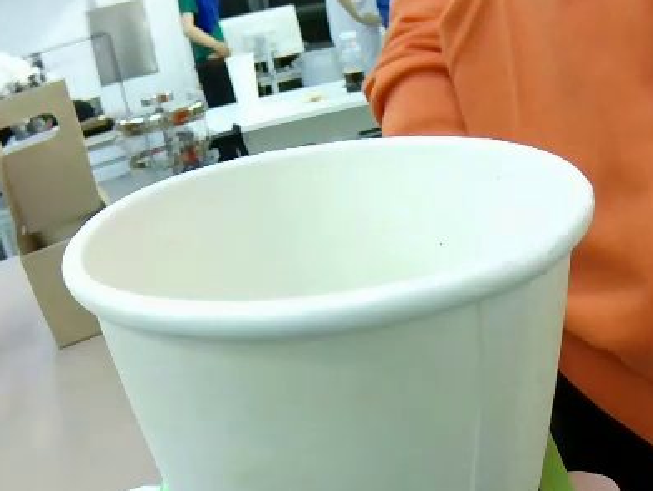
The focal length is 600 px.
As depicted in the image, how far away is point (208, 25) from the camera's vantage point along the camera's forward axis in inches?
161.61

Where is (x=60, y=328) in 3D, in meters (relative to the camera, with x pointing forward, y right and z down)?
(0.504, -0.238, 0.072)

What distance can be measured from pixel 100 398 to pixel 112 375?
0.033 metres

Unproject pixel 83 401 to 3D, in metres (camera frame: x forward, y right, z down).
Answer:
(0.411, -0.178, 0.113)

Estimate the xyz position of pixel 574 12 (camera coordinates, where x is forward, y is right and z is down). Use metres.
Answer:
(0.235, 0.107, -0.102)

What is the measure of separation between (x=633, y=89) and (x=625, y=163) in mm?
32

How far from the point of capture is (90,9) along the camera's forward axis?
5542 millimetres

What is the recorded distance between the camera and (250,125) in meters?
1.585

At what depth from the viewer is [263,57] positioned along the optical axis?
4.950m

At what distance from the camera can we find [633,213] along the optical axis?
0.778 ft

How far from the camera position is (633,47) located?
21.6cm

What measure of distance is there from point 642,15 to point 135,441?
358mm

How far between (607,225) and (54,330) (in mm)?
453

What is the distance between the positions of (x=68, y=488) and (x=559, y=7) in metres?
0.365

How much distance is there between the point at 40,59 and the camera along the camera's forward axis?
5478 mm

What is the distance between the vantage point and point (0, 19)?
5.233 meters

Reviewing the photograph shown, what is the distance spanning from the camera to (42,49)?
5474 mm
